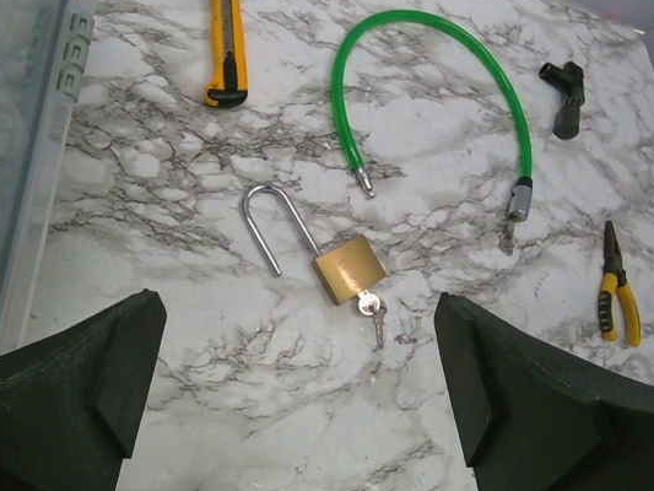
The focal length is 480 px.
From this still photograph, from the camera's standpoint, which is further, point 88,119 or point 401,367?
point 401,367

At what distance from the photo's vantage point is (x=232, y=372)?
371 millimetres

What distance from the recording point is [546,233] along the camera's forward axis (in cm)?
57.6

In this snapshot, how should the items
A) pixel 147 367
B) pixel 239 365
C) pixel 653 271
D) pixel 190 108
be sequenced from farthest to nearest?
pixel 653 271, pixel 190 108, pixel 239 365, pixel 147 367

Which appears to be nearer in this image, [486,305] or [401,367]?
[401,367]

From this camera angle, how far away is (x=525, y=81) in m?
0.646

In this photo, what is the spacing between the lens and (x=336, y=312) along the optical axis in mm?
425

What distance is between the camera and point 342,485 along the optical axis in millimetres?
384

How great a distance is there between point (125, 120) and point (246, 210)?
0.122 m

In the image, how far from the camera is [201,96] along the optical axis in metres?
0.426

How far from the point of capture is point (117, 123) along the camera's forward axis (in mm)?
386

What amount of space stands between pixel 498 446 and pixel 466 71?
1.888 ft

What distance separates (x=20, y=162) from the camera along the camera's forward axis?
238mm

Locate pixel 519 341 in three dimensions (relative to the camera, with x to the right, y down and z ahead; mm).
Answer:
(41, 20, 102)

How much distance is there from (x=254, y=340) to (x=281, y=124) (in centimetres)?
20.3

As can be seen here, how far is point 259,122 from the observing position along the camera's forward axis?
1.460 ft

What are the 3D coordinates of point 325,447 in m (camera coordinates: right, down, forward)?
(-0.001, 0.163, 0.386)

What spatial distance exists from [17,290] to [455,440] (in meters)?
0.376

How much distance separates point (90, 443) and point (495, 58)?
66.1 cm

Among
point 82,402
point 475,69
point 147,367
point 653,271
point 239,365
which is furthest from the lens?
point 653,271

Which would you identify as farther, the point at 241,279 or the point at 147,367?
the point at 241,279

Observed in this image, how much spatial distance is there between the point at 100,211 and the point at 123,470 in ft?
0.610

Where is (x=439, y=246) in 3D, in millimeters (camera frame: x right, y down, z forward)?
(116, 1, 498)
